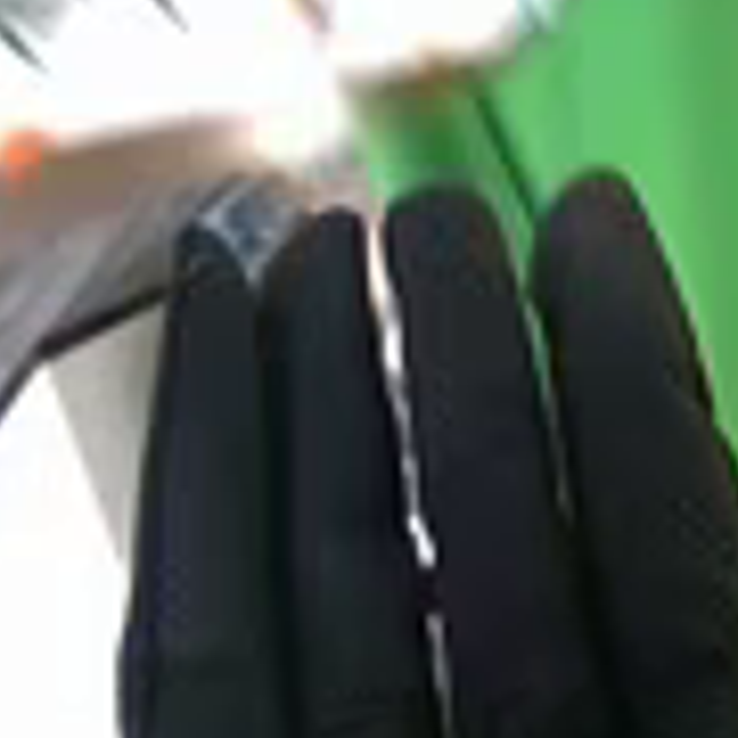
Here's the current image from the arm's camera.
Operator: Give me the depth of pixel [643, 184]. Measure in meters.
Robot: 1.393 meters
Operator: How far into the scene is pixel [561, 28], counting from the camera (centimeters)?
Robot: 143.7 centimeters
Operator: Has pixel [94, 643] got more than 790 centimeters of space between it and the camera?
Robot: No
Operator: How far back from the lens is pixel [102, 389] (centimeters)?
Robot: 351.9 centimeters
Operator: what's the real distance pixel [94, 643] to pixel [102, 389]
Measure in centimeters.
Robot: 51.0 centimeters
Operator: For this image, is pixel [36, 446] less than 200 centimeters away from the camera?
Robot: No
